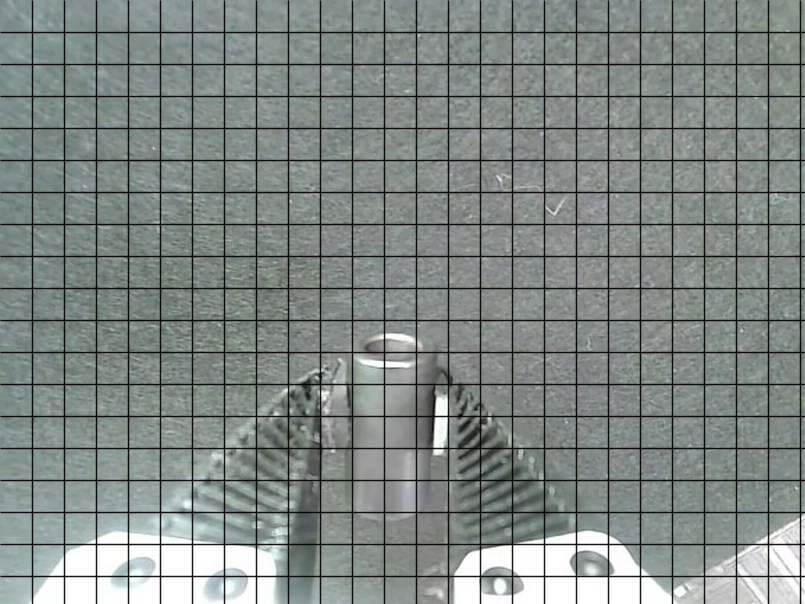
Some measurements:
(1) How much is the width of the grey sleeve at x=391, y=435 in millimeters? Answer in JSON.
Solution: {"result_mm": 19}
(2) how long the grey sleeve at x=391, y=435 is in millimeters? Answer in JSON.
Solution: {"result_mm": 42}
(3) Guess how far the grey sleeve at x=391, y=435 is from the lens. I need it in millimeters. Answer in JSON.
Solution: {"result_mm": 123}
